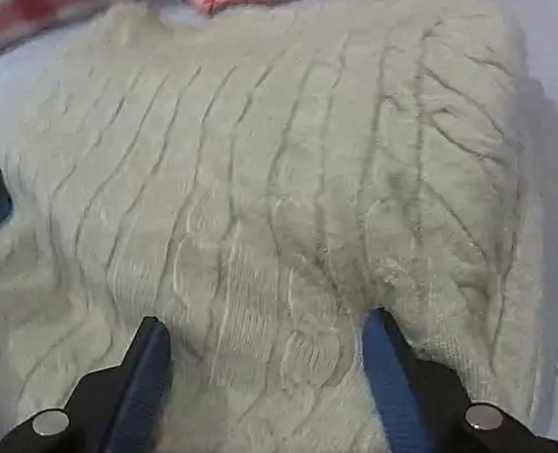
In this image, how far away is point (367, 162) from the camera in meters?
0.122

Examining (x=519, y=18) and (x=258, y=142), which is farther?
(x=519, y=18)

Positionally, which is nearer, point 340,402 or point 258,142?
point 340,402

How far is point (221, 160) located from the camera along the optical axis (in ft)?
0.469

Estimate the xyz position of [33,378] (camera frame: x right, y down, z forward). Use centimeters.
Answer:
(-7.7, 4.9, 13.6)

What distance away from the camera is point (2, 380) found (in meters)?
0.141

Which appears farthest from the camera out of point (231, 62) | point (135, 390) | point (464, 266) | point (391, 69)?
point (231, 62)

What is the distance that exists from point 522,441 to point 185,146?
0.125 metres

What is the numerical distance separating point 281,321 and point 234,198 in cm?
3.6

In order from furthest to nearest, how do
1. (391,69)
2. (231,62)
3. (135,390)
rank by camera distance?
1. (231,62)
2. (391,69)
3. (135,390)

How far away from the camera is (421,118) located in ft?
0.400

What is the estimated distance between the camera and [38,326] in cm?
15.0

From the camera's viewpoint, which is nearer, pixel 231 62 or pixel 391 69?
pixel 391 69

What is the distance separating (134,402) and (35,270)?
97 mm

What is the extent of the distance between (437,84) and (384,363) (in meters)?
0.075

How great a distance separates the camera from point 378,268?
0.379 ft

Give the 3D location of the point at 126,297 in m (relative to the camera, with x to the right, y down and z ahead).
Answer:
(-0.044, 0.021, 0.136)

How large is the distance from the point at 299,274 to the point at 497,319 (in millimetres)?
51

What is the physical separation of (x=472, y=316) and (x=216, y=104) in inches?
4.08

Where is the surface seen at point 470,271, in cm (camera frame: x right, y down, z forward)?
(4.5, 1.1, 11.0)

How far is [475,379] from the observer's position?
3.87 inches

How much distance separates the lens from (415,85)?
5.02 inches

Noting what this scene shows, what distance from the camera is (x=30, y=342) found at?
0.146m
